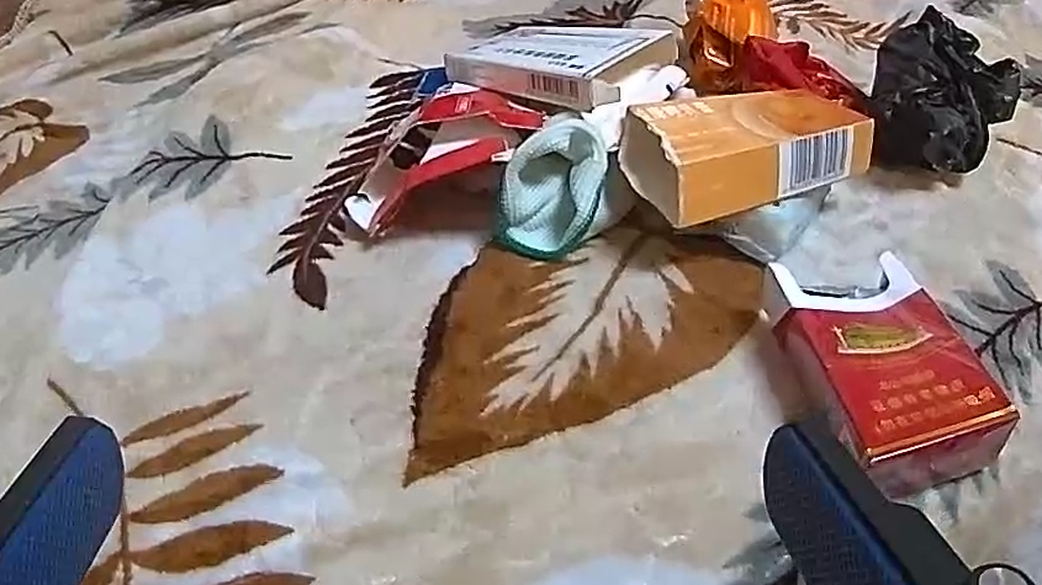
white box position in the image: (555,62)
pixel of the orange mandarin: not in view
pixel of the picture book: not found
